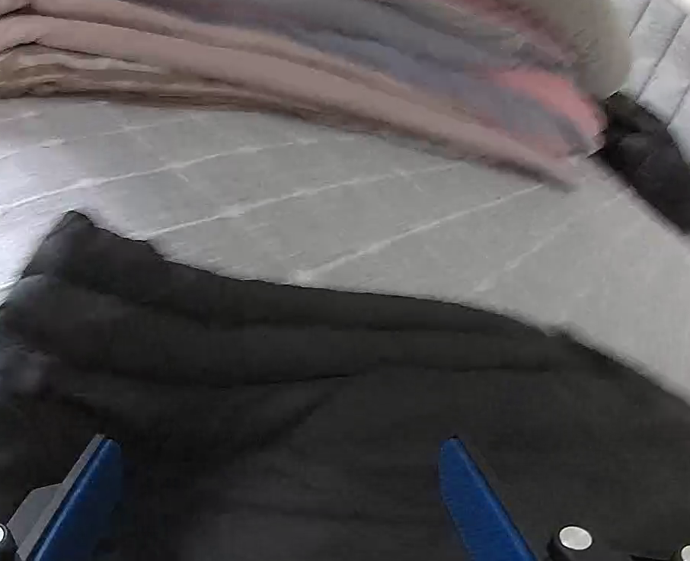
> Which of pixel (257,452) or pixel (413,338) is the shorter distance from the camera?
Pixel (257,452) is closer to the camera.
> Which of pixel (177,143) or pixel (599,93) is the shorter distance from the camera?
Pixel (177,143) is closer to the camera.
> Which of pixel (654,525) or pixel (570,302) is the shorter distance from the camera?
Pixel (654,525) is closer to the camera.
